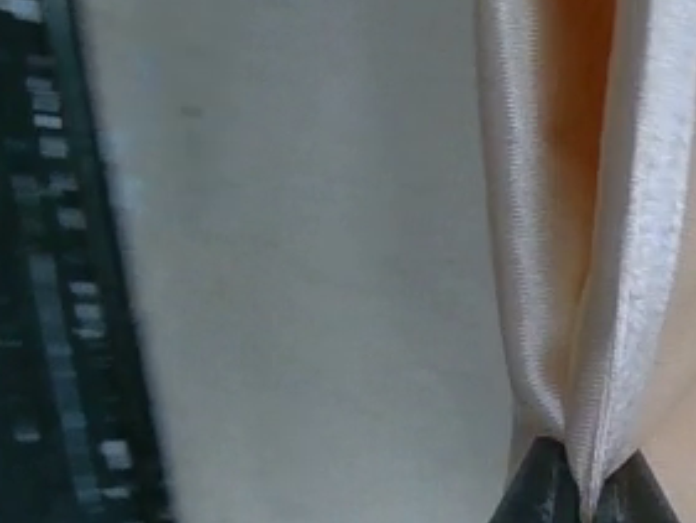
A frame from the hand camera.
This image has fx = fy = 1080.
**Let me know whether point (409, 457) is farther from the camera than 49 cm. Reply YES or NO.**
NO

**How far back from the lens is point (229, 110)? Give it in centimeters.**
28.4

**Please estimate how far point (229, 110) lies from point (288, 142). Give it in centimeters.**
1.6

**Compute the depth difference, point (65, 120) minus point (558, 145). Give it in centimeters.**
12.6

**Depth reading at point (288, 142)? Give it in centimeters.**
28.2

